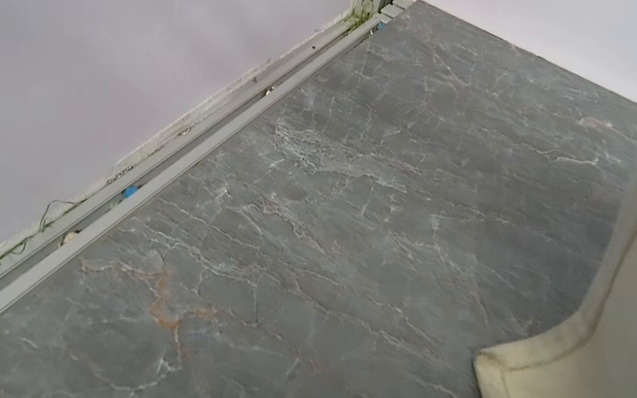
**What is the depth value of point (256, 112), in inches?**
It's 13.2 inches away.

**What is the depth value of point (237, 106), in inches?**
It's 14.8 inches away.

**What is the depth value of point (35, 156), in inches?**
It's 10.3 inches away.

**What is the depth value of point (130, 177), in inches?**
It's 12.6 inches away.

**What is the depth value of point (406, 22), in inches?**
It's 17.9 inches away.

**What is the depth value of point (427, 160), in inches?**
It's 12.8 inches away.

